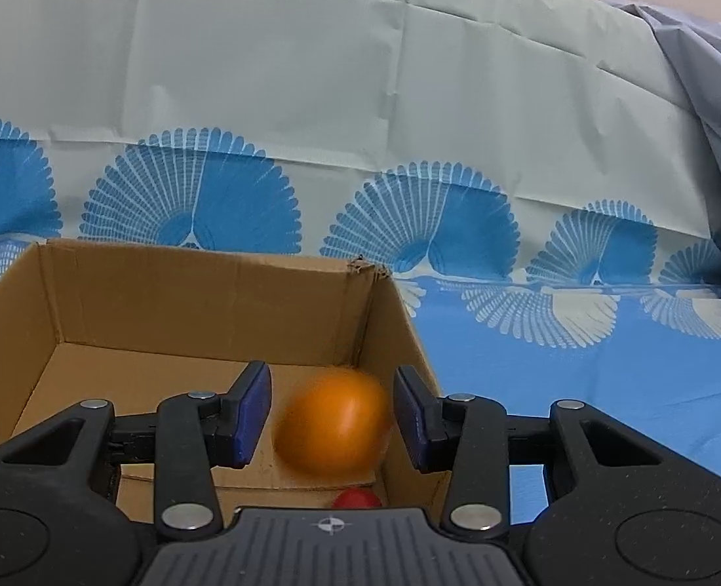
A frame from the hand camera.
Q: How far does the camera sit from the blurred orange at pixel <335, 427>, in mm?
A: Depth: 124 mm.
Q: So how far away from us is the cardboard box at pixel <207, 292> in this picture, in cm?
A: The cardboard box at pixel <207, 292> sits about 37.0 cm away.
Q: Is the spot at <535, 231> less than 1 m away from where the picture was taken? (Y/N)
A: Y
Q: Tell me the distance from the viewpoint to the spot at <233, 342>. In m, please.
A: 0.400 m.
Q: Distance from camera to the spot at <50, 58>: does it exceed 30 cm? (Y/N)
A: Y
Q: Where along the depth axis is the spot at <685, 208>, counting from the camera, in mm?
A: Its depth is about 701 mm.
